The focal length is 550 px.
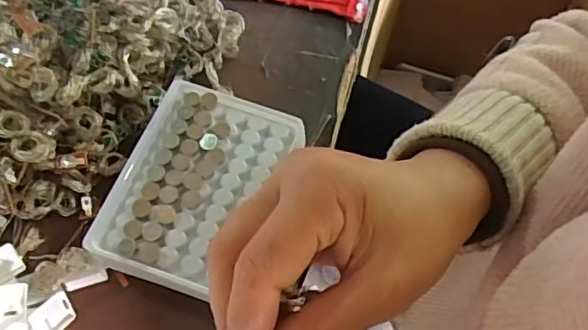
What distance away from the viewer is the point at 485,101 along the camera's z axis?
0.288 metres

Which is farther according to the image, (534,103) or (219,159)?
(219,159)

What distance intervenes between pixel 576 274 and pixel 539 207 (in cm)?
5.6

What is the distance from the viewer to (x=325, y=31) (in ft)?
1.470

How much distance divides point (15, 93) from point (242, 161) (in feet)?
0.498

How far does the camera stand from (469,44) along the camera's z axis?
114.7 cm

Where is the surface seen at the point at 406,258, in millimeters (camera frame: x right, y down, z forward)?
(43, 36, 212)

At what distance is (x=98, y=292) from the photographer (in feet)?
1.128

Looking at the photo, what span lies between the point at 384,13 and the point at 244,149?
2.748 ft

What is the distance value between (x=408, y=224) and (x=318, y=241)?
0.125 ft

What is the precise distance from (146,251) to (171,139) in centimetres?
7.4

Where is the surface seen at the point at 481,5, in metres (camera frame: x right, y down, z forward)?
(0.358, -0.306, 1.060)

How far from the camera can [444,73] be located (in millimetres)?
1209

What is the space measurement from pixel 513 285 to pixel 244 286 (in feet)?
0.371

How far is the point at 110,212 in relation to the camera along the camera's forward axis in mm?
341

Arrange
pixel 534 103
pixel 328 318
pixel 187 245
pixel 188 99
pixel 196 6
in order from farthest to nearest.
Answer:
1. pixel 196 6
2. pixel 188 99
3. pixel 187 245
4. pixel 534 103
5. pixel 328 318

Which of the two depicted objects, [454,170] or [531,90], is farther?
[531,90]

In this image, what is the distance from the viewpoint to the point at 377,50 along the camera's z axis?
1.200 meters

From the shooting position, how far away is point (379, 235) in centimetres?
20.9

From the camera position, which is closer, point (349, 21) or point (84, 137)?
point (84, 137)

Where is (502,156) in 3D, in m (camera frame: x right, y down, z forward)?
(0.095, -0.004, 0.253)

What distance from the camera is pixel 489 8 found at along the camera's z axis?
3.483 ft

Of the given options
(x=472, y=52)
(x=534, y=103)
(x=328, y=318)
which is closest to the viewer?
(x=328, y=318)
